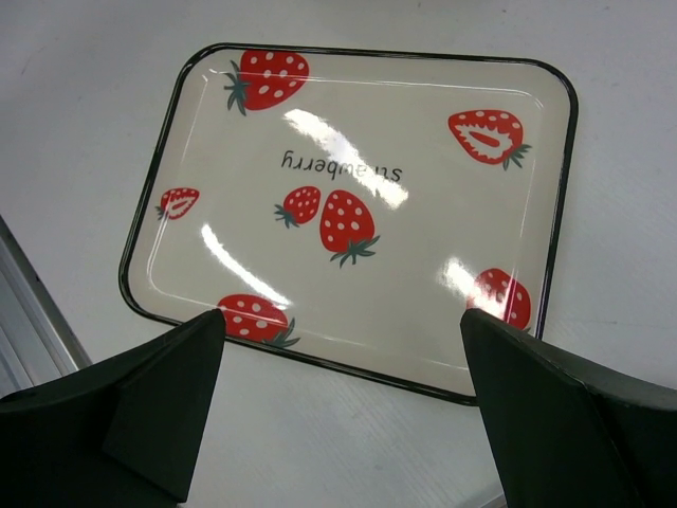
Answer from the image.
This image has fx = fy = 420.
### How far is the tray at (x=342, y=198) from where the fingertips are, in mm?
The separation between the fingertips and the tray at (x=342, y=198) measures 211 mm.

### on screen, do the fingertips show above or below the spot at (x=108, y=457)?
In the image, the fingertips are above the spot at (x=108, y=457).

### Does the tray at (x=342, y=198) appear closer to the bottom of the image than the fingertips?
No.

